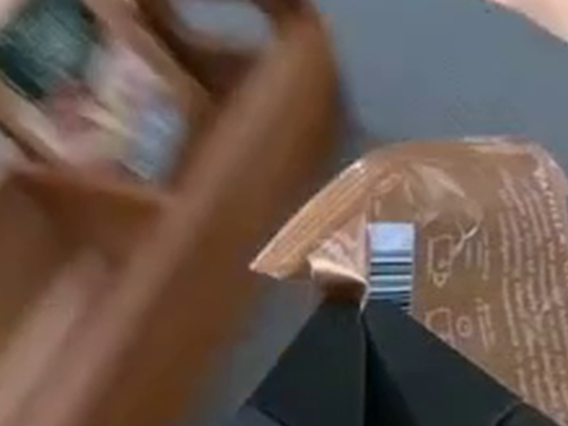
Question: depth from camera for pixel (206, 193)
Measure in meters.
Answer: 0.23 meters

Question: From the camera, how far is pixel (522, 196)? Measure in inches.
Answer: 5 inches

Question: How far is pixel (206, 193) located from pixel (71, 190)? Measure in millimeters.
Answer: 47 millimeters

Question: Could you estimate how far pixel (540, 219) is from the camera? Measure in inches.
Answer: 5 inches

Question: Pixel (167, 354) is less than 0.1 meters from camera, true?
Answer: nope

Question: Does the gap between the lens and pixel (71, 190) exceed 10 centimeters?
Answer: yep

